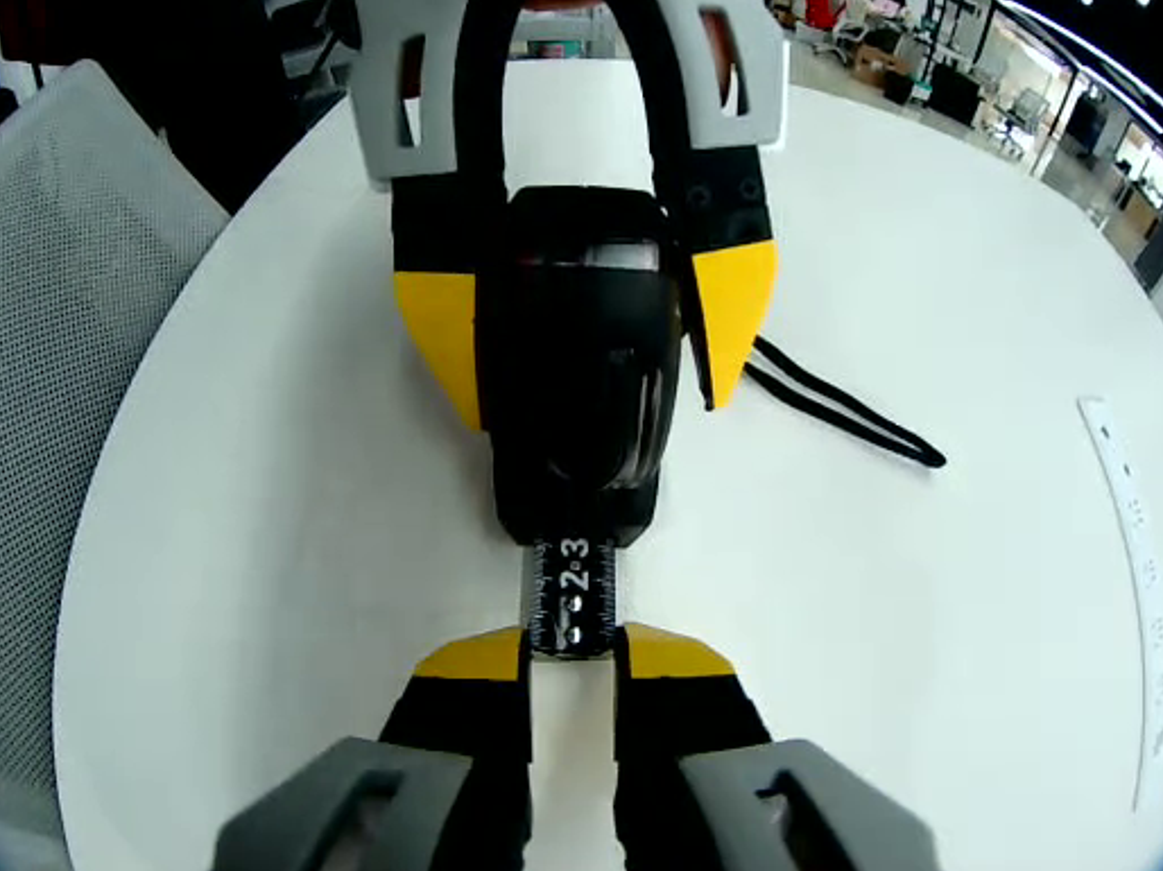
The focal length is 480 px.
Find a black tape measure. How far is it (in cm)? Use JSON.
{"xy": [573, 591], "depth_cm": 11.9}
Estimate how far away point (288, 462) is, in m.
0.157
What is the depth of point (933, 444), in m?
0.166
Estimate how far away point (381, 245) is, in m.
0.228
